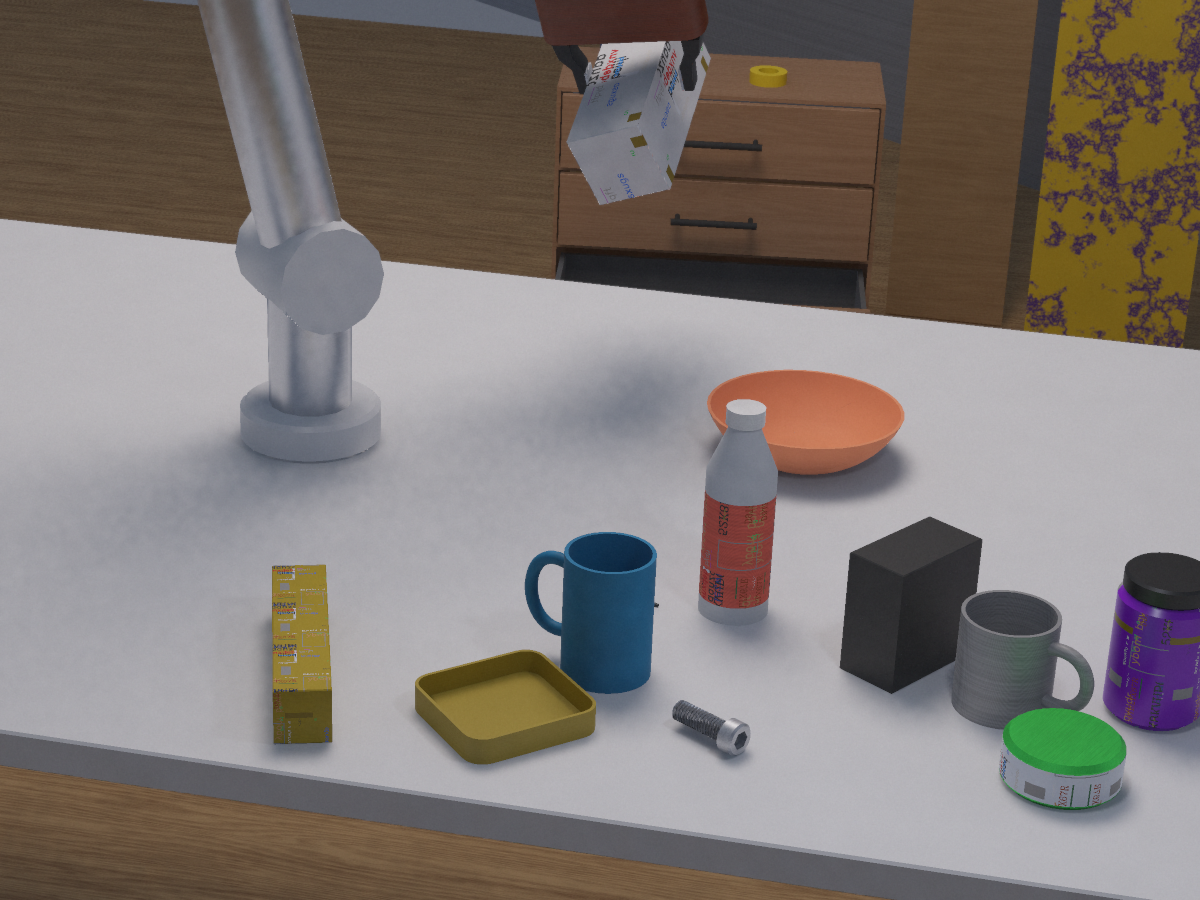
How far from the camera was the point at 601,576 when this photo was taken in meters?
1.760

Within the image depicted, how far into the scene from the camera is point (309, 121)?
204.0cm

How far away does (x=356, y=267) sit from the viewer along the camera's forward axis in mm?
2090

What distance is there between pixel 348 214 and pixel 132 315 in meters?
2.781

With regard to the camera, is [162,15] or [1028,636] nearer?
[1028,636]

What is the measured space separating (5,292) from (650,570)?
98.2cm

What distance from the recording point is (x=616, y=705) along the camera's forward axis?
5.857 ft

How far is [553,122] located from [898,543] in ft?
13.537

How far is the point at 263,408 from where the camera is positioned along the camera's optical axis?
2158 millimetres

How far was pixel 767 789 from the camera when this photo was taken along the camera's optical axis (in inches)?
66.54

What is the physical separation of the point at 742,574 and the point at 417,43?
15.530 ft

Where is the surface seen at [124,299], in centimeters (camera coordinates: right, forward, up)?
(-47.9, 247.7, 15.2)

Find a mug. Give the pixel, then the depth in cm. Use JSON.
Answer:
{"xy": [1011, 658], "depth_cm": 175.0}

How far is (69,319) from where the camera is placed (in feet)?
7.949

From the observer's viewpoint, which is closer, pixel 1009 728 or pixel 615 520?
pixel 1009 728

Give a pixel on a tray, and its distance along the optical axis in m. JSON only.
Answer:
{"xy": [504, 706], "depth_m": 1.772}

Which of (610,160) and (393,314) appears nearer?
(610,160)

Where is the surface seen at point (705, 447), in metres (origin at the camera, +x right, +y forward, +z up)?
(0.094, 2.202, 0.002)

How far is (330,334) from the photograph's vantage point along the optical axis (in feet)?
6.960
